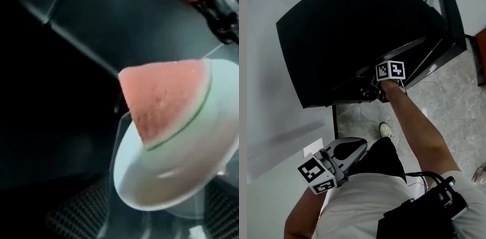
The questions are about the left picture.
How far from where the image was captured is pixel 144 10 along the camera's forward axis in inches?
8.60

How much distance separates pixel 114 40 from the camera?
27.3cm

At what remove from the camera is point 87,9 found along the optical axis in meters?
0.239

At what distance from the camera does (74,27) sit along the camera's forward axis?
10.65 inches

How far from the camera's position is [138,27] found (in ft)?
0.798

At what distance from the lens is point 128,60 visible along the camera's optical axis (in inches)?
11.72

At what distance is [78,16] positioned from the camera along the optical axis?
0.830 ft

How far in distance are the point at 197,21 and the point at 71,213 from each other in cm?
27.7

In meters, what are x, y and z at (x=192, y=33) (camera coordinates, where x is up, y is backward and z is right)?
(0.141, -0.225, 0.115)

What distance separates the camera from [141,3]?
21.2 centimetres

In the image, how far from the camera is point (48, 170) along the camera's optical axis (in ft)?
0.647

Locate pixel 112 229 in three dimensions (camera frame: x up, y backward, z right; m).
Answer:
(-0.141, -0.196, -0.014)

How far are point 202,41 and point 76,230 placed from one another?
0.288m

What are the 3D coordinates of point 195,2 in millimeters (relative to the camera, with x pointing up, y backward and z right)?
(104, -111, 63)
